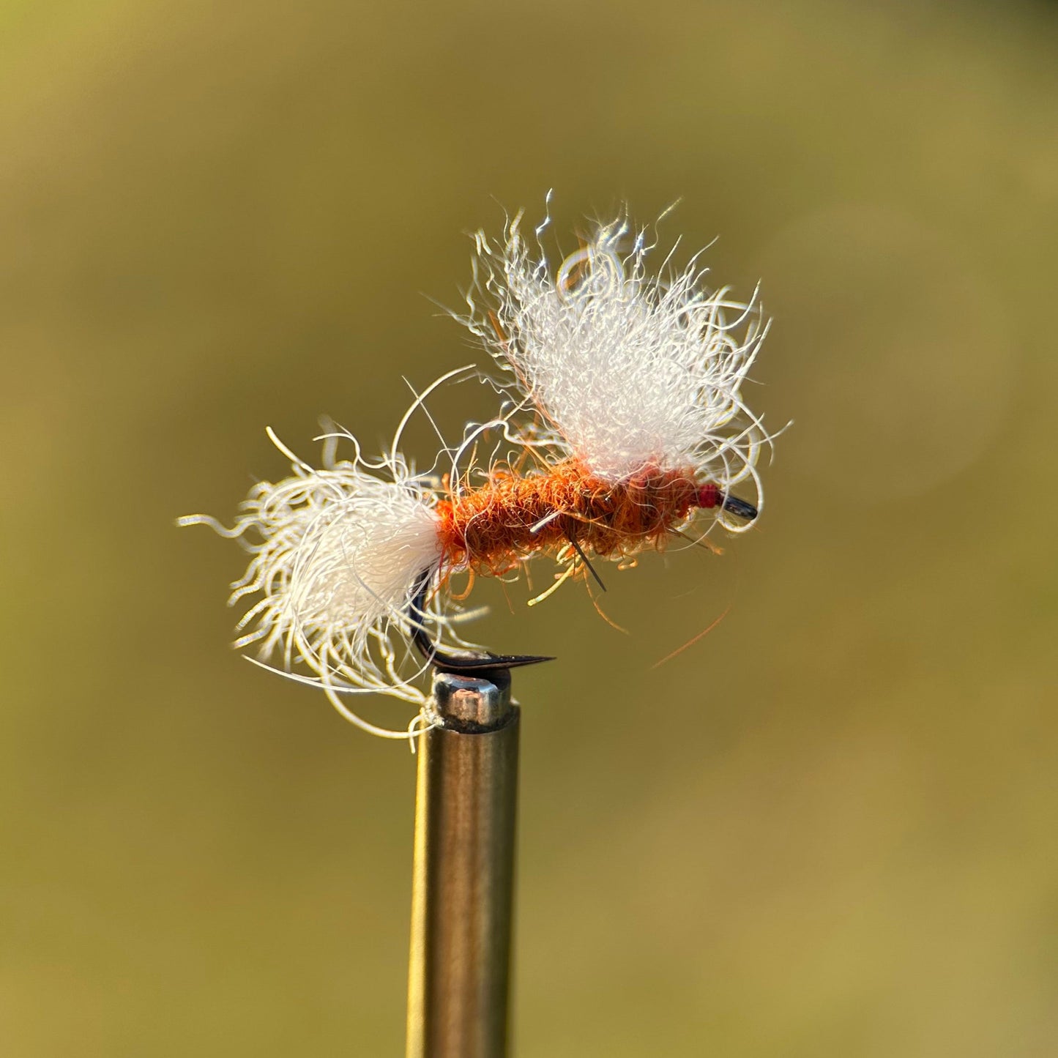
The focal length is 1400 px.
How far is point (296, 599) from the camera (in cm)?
3.8
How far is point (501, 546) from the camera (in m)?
0.04
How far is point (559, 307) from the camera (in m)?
0.04
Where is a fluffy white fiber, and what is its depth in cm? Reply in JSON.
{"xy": [621, 356], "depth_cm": 3.9}
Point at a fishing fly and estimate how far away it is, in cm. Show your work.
Location: (556, 480)
Opposite edges: (259, 654), (755, 294)
Apparent size = √((755 − 259)² + (654 − 294)²) = 613 px
True size ≈ 1.7 cm
Depth = focal length × true size / apparent size = 1400 × 1.7 / 613 = 3.9 cm
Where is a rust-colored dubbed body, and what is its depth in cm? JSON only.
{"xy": [565, 515], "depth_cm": 3.8}
